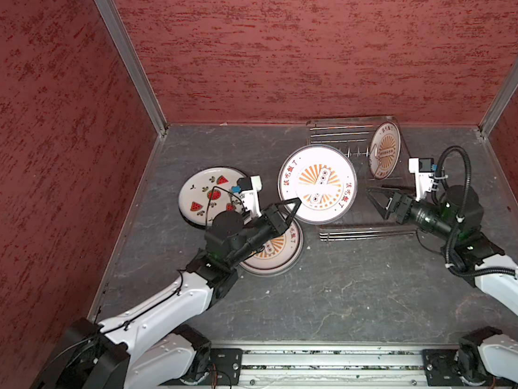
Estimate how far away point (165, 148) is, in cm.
118.3
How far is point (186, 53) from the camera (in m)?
1.049
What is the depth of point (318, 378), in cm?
74.2
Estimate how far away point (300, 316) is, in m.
0.826
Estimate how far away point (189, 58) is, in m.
1.062
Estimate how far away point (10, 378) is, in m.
0.638
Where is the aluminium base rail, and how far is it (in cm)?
(262, 369), 76.3 cm
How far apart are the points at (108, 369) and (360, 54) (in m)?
0.943
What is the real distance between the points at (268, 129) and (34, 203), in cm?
72.6
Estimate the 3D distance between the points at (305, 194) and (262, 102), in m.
0.526
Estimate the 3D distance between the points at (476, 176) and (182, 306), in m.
0.966
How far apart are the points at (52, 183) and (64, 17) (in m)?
0.385
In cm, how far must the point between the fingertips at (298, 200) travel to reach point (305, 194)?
2.1
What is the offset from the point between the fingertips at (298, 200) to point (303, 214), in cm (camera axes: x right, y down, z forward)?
1.2, 3.1, -1.1
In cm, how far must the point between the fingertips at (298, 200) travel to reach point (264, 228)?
11.4
